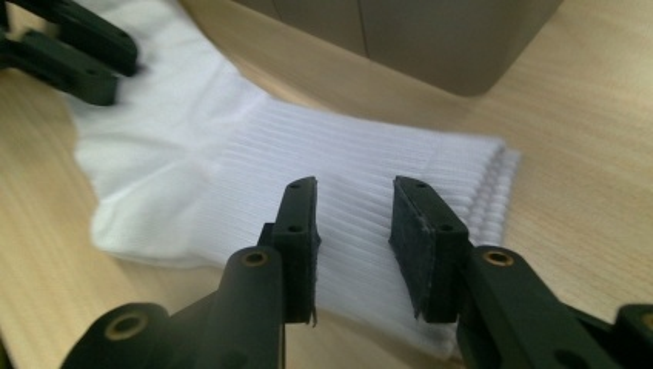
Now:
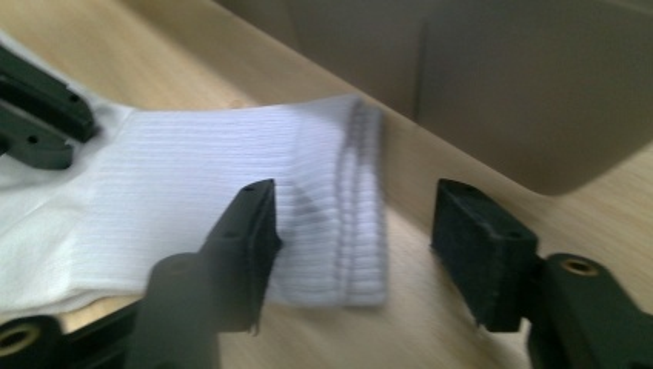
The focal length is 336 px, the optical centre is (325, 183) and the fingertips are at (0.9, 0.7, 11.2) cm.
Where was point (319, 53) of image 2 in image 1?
[293, 15]
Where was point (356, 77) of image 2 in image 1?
[323, 30]
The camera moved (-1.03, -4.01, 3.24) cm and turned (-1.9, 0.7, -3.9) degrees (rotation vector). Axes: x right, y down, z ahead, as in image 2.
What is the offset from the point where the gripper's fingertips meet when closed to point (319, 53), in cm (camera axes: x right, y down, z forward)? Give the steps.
In image 1: (293, 15)
Lens distortion: small
Corrected for the turn = (293, 15) rotated by (1.9, -0.7, 3.9) degrees = (300, -1)
Shift in y = -1 - 53 = -54 px
Pixels from centre = -1 - 183 = -184 px
Depth = (focal length * move down - pixels from centre * move ahead) / shift = (336 * (-4.01) - (-184) * 3.24) / (-54) = (-1347.36 - (-596.16)) / (-54) = -751.2 / (-54) = 13.9 cm
Right of the camera = (x - centre x) * depth / focal length = (319 - 325) * 13.9 / 336 = -0.2 cm
Down from the camera = (y - centre y) * depth / focal length = (53 - 183) * 13.9 / 336 = -5.4 cm
From the fingertips = (right, down, depth) - fingertips = (-0.2, -5.4, 13.9) - (0.9, 0.7, 11.2) = (-1.1, -6.1, 2.7) cm
Between the fingers? no
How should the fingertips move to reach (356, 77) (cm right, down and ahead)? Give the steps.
In image 1: (323, 30)
Lens distortion: small
Corrected for the turn = (323, 30) rotated by (1.9, -0.7, 3.9) degrees = (330, 16)
Shift in y = 16 - 77 = -61 px
Pixels from centre = 16 - 183 = -167 px
Depth = (focal length * move down - pixels from centre * move ahead) / shift = (336 * (-4.01) - (-167) * 3.24) / (-61) = (-1347.36 - (-541.08)) / (-61) = -806.28 / (-61) = 13.2 cm
Right of the camera = (x - centre x) * depth / focal length = (356 - 325) * 13.2 / 336 = 1.2 cm
Down from the camera = (y - centre y) * depth / focal length = (77 - 183) * 13.2 / 336 = -4.2 cm
From the fingertips = (right, down, depth) - fingertips = (1.2, -4.2, 13.2) - (0.9, 0.7, 11.2) = (0.3, -4.9, 2.0) cm
Between the fingers? no
